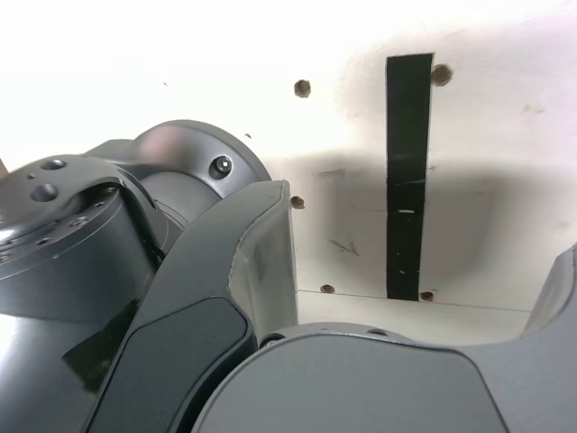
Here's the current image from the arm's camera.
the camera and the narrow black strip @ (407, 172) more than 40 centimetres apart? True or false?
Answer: False
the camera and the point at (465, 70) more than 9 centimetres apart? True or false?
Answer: True
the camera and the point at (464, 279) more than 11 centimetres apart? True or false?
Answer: True
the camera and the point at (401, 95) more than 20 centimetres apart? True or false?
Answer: False
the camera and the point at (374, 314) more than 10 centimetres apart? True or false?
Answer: True
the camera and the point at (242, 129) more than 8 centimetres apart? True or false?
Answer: True
